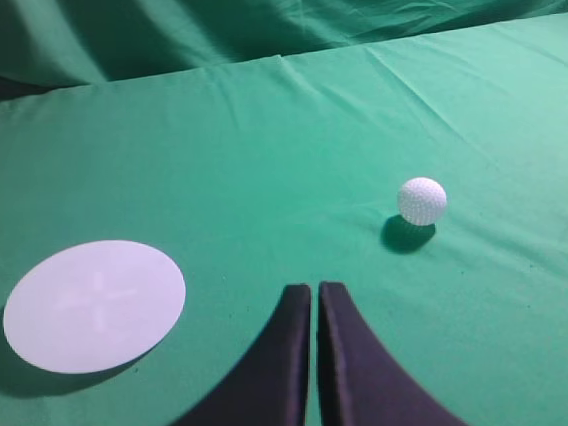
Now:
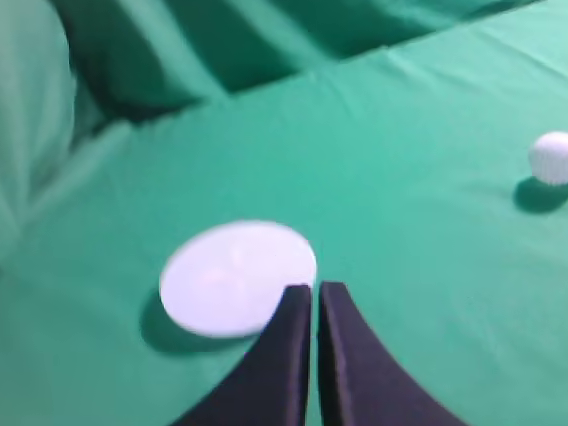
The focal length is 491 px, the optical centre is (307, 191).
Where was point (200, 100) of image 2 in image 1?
[75, 83]
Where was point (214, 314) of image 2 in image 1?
[64, 346]
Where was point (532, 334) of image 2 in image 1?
hidden
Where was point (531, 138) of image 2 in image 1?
[402, 176]
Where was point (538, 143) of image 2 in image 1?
[407, 185]
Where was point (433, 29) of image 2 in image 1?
[327, 43]
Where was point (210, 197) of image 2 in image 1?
[74, 202]
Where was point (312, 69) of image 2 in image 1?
[204, 67]
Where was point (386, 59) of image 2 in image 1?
[279, 68]
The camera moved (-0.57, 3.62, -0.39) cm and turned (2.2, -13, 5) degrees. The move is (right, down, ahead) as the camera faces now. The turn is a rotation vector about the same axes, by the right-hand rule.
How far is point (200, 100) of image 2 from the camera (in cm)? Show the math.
In image 1: (75, 83)
Lens distortion: small
Without the rotation = (75, 83) rotated by (-2.2, 13, -5) degrees = (194, 124)
Shift in y = 124 - 100 = 24 px
Pixels from centre = 124 - 191 = -67 px
Depth = (focal length * move down - pixels from centre * move ahead) / shift = (491 * 3.62 - (-67) * (-0.39)) / 24 = (1777.42 - 26.13) / 24 = 1751.29 / 24 = 73.0 cm
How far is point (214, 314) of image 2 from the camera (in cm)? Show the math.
In image 1: (64, 346)
Lens distortion: small
Without the rotation = (64, 346) rotated by (-2.2, 13, -5) degrees = (202, 369)
Shift in y = 369 - 314 = 55 px
Pixels from centre = 369 - 191 = 178 px
Depth = (focal length * move down - pixels from centre * move ahead) / shift = (491 * 3.62 - 178 * (-0.39)) / 55 = (1777.42 - (-69.42)) / 55 = 1846.84 / 55 = 33.6 cm
